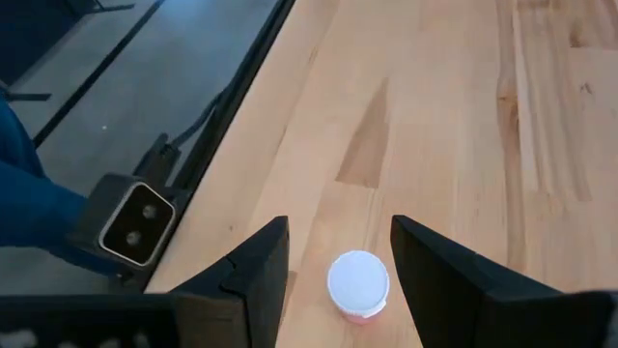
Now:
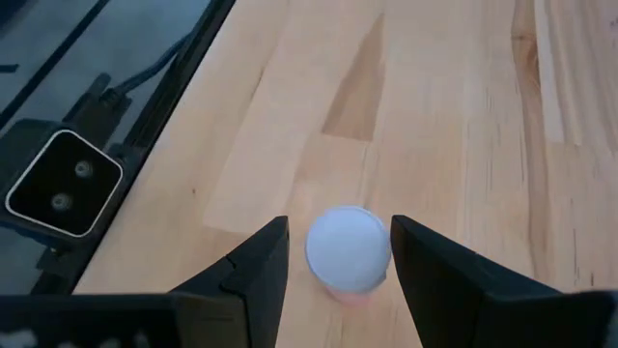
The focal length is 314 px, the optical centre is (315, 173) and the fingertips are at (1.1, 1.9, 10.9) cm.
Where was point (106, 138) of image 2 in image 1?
[163, 185]
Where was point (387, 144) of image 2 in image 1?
[391, 191]
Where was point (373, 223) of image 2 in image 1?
[379, 266]
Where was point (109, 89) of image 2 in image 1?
[166, 145]
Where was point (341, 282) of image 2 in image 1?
[353, 307]
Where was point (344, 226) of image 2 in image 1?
[356, 266]
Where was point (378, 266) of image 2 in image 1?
[381, 295]
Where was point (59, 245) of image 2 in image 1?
[124, 271]
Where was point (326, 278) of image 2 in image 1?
[341, 303]
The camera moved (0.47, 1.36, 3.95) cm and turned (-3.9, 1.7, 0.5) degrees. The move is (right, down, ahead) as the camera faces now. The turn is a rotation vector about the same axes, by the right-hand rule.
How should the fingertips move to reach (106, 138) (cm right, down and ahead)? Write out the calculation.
Match in image 1: (163, 185)
Lens distortion: small
Without the rotation = (163, 185) rotated by (3.9, -1.7, -0.5) degrees = (151, 165)
Disparity in x = 151 - 106 = 45 px
Pixels from centre = 151 - 315 = -164 px
Depth = (focal length · move right - pixels from centre · move ahead) / disparity = (314 · 0.47 - (-164) · 3.95) / 45 = (147.58 - (-647.8)) / 45 = 795.38 / 45 = 17.7 cm
Right of the camera = (x - centre x) · depth / focal length = (106 - 315) · 17.7 / 314 = -11.8 cm
Down from the camera = (y - centre y) · depth / focal length = (138 - 173) · 17.7 / 314 = -2.0 cm
Offset = (right, down, depth) - fingertips = (-11.8, -2.0, 17.7) - (1.1, 1.9, 10.9) = (-12.9, -3.9, 6.8) cm
Between the fingers? no
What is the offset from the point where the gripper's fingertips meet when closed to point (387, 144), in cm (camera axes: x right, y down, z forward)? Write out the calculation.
Match in image 1: (391, 191)
Lens distortion: small
Without the rotation = (391, 191) rotated by (3.9, -1.7, -0.5) degrees = (381, 169)
Disparity in y = 169 - 144 = 25 px
Pixels from centre = 169 - 173 = -4 px
Depth = (focal length · move down - pixels from centre · move ahead) / disparity = (314 · 1.36 - (-4) · 3.95) / 25 = (427.04 - (-15.8)) / 25 = 442.84 / 25 = 17.7 cm
Right of the camera = (x - centre x) · depth / focal length = (387 - 315) · 17.7 / 314 = 4.1 cm
Down from the camera = (y - centre y) · depth / focal length = (144 - 173) · 17.7 / 314 = -1.6 cm
Offset = (right, down, depth) - fingertips = (4.1, -1.6, 17.7) - (1.1, 1.9, 10.9) = (3.0, -3.5, 6.8) cm
Between the fingers? no
